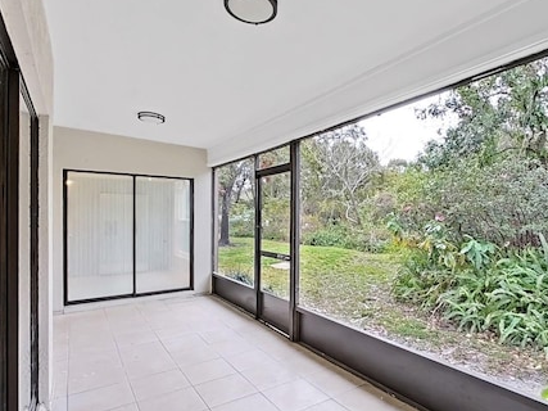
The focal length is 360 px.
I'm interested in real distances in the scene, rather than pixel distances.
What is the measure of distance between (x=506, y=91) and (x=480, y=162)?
444 millimetres

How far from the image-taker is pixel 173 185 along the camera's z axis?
587cm

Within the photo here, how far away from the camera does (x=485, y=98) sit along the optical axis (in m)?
2.11

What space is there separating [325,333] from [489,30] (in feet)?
9.01

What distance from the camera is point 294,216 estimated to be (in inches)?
151

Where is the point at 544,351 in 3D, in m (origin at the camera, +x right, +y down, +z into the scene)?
(1.55, 0.83, 1.86)

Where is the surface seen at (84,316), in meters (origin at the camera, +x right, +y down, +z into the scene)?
(-2.38, 1.42, 4.86)

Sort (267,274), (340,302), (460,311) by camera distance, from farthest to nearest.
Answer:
(267,274) → (340,302) → (460,311)

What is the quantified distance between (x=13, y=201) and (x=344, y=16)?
6.28ft

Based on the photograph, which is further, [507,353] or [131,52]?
[131,52]

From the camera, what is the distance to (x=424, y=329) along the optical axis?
8.30 ft

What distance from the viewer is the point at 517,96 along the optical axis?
195 centimetres

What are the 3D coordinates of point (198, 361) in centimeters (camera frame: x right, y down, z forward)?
(-67, 142, 333)

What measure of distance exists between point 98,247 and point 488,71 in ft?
17.2

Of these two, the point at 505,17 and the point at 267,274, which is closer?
the point at 505,17

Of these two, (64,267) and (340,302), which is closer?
(340,302)

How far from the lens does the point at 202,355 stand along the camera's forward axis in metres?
3.48

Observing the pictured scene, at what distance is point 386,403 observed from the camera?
2451 millimetres

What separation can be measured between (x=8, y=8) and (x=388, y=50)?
1.98 m

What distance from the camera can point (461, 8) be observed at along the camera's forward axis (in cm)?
181

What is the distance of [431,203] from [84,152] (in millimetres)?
4595

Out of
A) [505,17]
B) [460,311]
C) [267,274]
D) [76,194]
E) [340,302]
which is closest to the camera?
[505,17]

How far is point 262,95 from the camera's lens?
3370 mm
